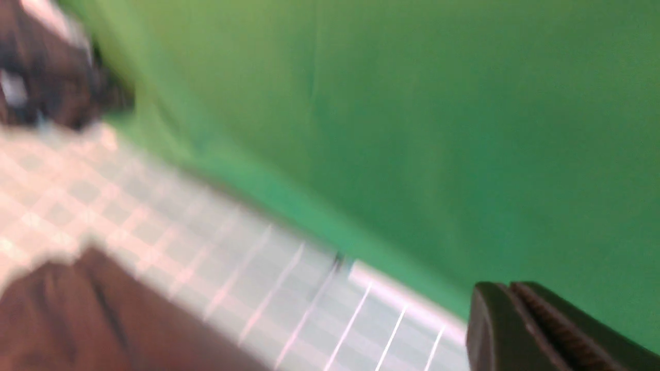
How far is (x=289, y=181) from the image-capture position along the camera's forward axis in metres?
0.631

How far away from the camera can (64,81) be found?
0.657 metres

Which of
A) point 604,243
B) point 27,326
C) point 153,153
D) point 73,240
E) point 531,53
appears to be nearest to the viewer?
point 531,53

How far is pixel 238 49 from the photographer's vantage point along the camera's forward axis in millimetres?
527

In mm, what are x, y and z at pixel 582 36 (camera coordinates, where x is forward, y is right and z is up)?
(341, 176, 115)

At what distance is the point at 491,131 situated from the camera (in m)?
0.423

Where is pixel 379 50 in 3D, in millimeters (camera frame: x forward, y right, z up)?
(432, 36, 133)

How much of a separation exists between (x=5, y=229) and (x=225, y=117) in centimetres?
30.7

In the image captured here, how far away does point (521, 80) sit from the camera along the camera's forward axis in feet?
1.254

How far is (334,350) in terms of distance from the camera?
1.774 feet

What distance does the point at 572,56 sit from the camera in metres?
0.352

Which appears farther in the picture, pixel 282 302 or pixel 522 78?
pixel 282 302

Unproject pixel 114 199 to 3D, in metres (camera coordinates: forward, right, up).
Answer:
(0.633, -0.303, -0.007)

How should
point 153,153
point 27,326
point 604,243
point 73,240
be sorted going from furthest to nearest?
point 153,153 > point 73,240 > point 27,326 > point 604,243

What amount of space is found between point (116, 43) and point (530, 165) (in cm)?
56.9

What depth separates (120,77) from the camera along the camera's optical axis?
0.694 m

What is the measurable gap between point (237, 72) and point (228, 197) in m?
0.193

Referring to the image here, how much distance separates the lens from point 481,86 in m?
0.402

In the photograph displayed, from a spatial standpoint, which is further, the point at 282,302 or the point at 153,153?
the point at 153,153

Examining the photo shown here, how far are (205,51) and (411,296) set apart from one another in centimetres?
39.4

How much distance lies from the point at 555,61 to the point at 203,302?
44.7 centimetres

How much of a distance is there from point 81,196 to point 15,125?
14.6 centimetres
